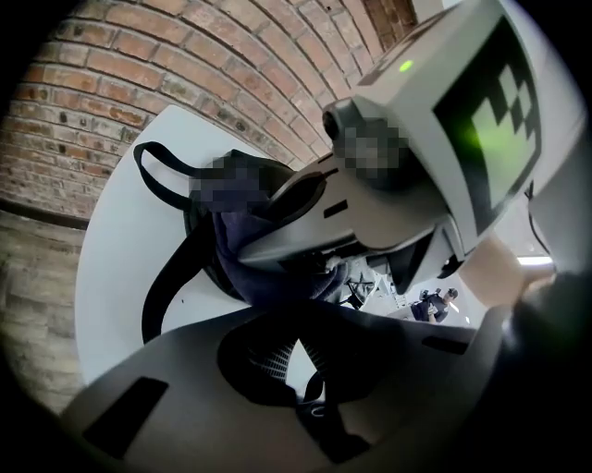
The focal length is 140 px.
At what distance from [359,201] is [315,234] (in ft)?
0.098

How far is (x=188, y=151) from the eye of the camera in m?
0.204

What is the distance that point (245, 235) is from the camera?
4.66 inches

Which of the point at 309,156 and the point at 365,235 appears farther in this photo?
the point at 309,156

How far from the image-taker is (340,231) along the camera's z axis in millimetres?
70

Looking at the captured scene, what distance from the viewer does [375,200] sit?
62mm

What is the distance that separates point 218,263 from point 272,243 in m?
0.064

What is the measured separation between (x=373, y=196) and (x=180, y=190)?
0.234 metres

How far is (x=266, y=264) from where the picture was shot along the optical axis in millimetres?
108

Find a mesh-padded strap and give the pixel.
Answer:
(269, 358)

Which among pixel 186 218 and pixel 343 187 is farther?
pixel 186 218

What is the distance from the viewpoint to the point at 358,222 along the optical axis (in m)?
0.064

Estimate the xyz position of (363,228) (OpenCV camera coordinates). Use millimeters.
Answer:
(31, -2, 61)

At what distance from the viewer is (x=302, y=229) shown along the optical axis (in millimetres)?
90

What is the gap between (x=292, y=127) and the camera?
397 millimetres

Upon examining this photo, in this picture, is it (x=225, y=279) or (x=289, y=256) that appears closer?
(x=289, y=256)

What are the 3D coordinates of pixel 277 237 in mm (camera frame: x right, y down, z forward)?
(-13, 4, 100)

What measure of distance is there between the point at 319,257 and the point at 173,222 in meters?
0.180
